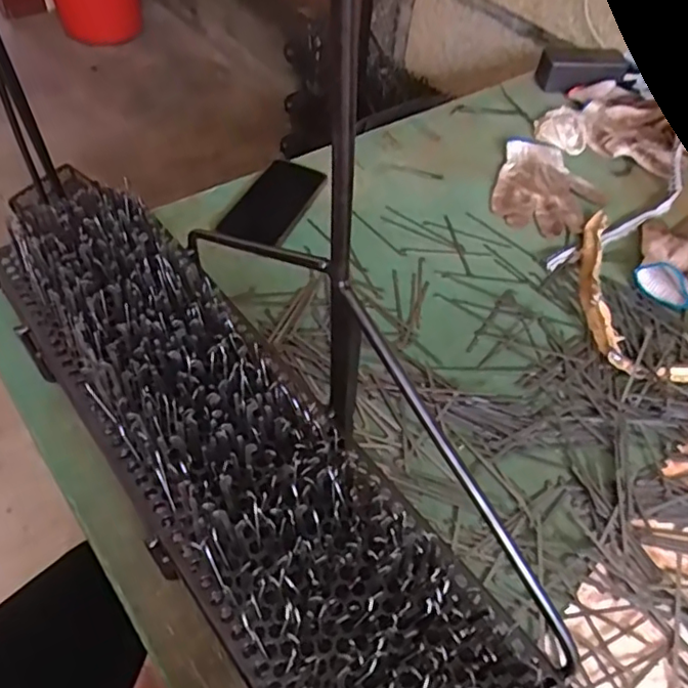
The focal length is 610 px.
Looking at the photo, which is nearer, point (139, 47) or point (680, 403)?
point (680, 403)

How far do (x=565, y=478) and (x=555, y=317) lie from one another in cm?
19.8

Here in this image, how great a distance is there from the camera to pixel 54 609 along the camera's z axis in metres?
0.540

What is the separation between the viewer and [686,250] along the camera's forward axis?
0.728m

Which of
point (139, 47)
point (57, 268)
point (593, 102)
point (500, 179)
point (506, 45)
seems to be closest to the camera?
point (57, 268)

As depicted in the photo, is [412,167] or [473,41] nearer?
[412,167]

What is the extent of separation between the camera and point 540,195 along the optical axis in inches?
31.43

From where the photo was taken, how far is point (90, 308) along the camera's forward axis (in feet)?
1.452

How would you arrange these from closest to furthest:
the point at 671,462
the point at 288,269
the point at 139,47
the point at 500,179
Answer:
the point at 671,462 → the point at 288,269 → the point at 500,179 → the point at 139,47

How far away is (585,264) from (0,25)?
2.416 meters

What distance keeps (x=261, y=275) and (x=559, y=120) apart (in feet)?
1.776

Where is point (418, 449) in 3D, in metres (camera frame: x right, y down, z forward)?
(0.066, 0.094, 0.540)

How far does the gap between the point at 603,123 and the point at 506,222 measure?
0.288 metres

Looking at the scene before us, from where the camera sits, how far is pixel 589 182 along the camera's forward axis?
0.829 meters

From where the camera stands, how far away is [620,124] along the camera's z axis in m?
0.906

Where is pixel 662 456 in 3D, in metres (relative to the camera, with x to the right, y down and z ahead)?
(0.295, 0.104, 0.561)

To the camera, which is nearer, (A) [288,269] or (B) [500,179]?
(A) [288,269]

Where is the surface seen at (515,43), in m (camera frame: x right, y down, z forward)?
(0.353, -0.619, 1.252)

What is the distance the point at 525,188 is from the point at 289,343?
1.351 ft

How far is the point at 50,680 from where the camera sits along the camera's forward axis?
522 millimetres

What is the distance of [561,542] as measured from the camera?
1.630ft

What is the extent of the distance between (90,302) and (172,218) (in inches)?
12.40

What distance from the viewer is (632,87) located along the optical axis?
3.262 feet
